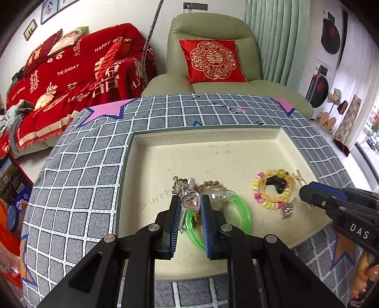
1. How much larger is the depth of pixel (228, 43) than that of the cream tray at (213, 151)? Use centimetres. Round it. Say it as you would aloud.
Fifty-four centimetres.
2. Please compute the straight-line distance between the cream tray at (213, 151) and pixel (228, 43). Use centimetres. Round it. Say it as you would aloud.
One hundred two centimetres.
3. Which sits closer to the camera, the pink heart at (190, 201) or pixel (128, 219), in this frame?
The pink heart at (190, 201).
